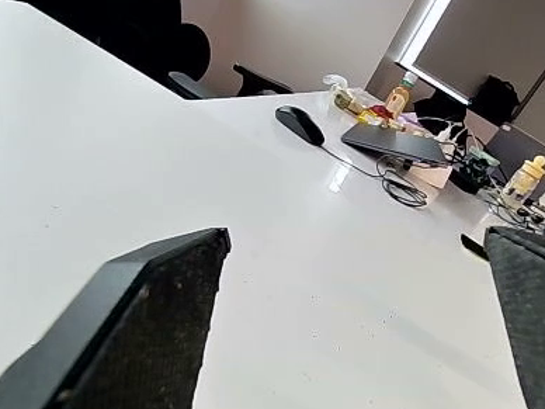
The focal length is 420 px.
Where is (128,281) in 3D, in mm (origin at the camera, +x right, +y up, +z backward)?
(-22, -12, -71)

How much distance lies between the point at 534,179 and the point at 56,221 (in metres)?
1.30

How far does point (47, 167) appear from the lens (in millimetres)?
334

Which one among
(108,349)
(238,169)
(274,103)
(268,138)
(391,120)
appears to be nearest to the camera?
(108,349)

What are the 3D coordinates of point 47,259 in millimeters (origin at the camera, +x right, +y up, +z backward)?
(-121, -30, -260)

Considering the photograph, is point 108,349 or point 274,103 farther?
point 274,103

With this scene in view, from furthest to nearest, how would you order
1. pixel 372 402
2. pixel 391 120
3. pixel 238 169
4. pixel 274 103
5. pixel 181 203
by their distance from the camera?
pixel 391 120
pixel 274 103
pixel 238 169
pixel 181 203
pixel 372 402

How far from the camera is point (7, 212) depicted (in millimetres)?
278

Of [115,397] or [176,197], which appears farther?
[176,197]

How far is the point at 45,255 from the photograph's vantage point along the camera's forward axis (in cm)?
26.3

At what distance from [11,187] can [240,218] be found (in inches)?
6.60

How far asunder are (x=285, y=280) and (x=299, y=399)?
0.365ft

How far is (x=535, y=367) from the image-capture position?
0.07 meters

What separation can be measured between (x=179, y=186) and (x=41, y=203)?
11.8 cm

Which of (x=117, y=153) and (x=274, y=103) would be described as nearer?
(x=117, y=153)

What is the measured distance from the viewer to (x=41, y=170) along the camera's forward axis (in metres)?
0.33

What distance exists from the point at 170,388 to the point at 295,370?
8.01 inches

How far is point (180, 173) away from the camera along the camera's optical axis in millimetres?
422

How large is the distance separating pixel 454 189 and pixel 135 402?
111.0 cm

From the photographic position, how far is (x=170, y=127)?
19.99 inches

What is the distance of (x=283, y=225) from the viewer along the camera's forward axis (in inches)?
16.78

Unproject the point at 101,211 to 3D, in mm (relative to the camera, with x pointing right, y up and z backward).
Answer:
(-114, -5, -318)

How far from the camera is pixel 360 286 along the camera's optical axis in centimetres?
39.3
